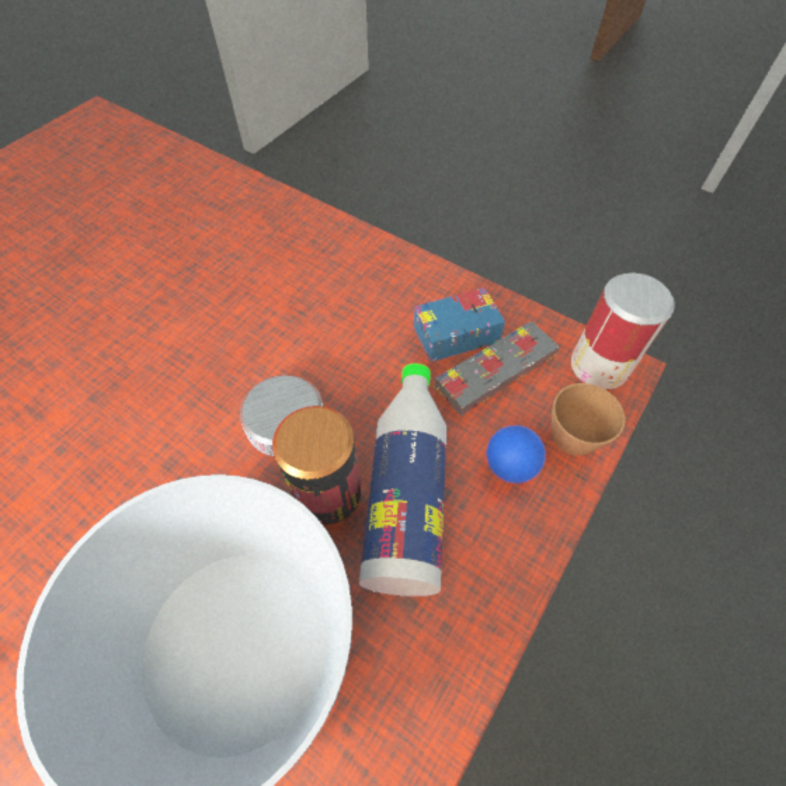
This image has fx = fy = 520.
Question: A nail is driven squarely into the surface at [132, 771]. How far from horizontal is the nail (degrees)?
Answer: 13

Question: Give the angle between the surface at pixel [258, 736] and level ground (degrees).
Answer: 0

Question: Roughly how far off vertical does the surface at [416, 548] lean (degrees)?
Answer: 71

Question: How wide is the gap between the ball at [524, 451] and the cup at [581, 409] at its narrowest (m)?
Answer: 0.02

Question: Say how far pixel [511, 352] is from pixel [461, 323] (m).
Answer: 0.07

